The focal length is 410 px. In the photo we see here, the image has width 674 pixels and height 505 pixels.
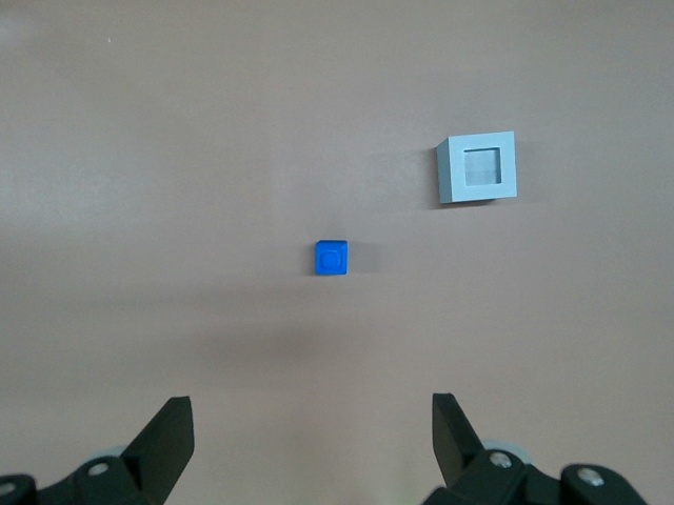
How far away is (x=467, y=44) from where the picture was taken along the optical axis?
0.62m

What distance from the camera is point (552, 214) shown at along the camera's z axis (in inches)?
25.25

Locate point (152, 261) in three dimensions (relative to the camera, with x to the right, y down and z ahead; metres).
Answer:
(-0.312, 0.014, 0.665)

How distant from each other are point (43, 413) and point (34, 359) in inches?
3.83

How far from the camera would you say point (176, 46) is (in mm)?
634

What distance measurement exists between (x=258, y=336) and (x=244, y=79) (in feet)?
1.36

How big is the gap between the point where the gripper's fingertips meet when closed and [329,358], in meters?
0.53

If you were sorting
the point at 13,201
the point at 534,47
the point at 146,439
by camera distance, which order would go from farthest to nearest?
the point at 13,201, the point at 534,47, the point at 146,439

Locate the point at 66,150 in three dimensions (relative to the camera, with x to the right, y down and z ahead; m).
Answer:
(-0.447, -0.166, 0.653)

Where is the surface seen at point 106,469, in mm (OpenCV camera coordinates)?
(-57, 53, 98)

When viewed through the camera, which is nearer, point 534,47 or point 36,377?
point 534,47

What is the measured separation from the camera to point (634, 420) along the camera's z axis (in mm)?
668

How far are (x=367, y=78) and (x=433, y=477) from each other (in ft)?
2.19

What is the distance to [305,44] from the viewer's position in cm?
62.9

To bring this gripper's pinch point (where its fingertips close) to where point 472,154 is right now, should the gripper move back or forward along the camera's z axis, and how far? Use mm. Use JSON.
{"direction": "forward", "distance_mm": 416}

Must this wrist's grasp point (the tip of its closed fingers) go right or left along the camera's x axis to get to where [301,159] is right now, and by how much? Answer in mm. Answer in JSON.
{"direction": "left", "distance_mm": 54}

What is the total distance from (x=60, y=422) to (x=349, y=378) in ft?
1.66

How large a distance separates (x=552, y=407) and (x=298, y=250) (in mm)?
495

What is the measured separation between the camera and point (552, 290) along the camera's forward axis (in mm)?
652

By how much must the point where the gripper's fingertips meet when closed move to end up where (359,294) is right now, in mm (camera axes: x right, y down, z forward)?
(39, 13, 506)

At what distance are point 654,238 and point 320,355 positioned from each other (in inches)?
22.36

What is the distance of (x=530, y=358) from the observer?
2.174ft

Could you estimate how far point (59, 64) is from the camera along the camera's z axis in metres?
0.64

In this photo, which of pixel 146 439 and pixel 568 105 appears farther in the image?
pixel 568 105

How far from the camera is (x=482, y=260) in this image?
650 mm

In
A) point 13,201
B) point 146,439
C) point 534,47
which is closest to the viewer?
point 146,439

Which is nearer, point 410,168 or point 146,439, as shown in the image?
point 146,439
